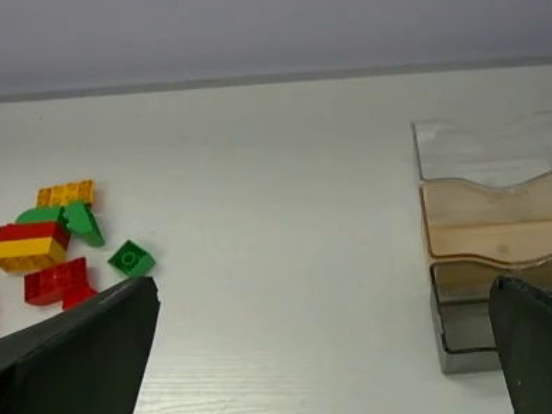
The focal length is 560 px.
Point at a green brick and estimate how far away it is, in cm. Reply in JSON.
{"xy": [81, 222], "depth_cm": 57.0}
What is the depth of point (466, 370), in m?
0.469
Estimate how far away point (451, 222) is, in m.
0.550
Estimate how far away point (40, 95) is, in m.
0.741
